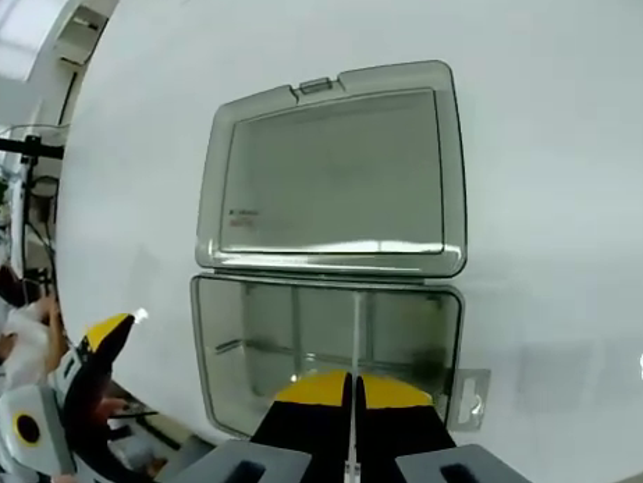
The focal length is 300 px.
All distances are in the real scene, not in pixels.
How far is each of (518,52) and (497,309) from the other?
17.6 centimetres

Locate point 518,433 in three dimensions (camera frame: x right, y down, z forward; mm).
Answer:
(129, 133, 134)

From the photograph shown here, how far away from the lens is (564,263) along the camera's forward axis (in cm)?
13.0

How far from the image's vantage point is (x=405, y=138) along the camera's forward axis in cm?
14.7

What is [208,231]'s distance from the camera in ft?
0.64

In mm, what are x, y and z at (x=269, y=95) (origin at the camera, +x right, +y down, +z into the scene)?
(-37, -98, 180)

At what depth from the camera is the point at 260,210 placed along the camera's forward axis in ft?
0.60

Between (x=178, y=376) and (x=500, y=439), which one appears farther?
(x=178, y=376)

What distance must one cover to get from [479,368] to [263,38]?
0.32 m

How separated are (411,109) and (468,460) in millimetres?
159

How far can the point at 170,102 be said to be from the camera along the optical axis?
28.0 centimetres

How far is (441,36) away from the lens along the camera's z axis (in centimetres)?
16.0

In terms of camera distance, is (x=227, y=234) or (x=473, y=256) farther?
(x=227, y=234)

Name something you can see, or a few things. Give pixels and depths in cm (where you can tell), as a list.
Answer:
- open plastic box (217, 318): 20.0 cm
- clear divider (355, 336)

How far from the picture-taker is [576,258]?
0.413 ft

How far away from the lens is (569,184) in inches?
5.02

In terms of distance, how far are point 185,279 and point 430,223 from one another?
0.22 metres

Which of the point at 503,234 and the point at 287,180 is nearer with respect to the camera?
the point at 503,234
